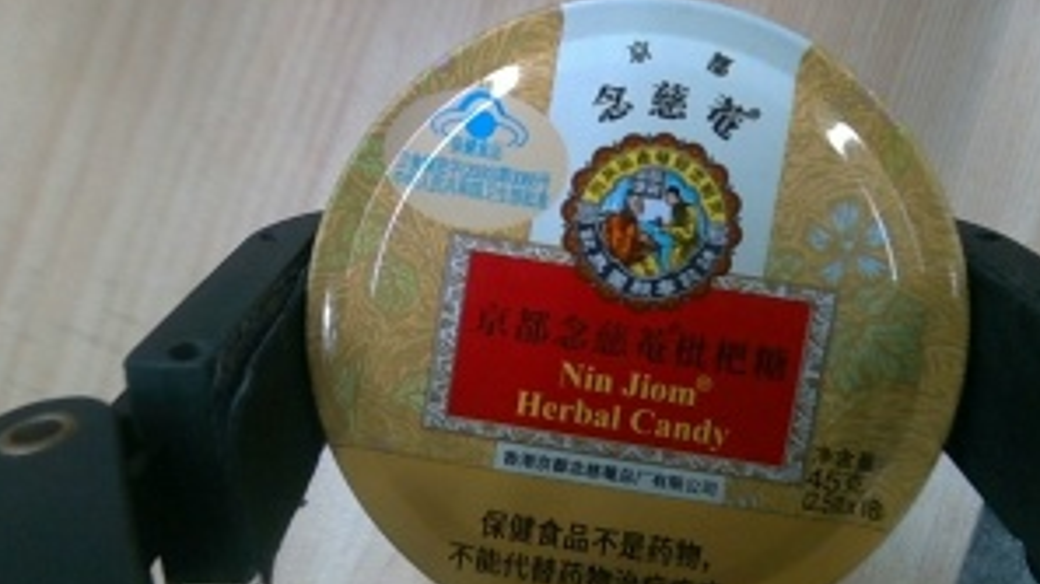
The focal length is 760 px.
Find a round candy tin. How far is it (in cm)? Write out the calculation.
Pixel: (642, 319)
Opposite edges: (309, 312), (964, 312)
Size in pixels = 964 - 309 = 655 px
Real size ≈ 6.1 cm
Distance = focal length * real size / size in pixels = 760 * 6.1 / 655 = 7.1 cm
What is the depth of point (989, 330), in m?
0.07
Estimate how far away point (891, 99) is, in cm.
18.8
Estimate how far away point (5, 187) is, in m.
0.20
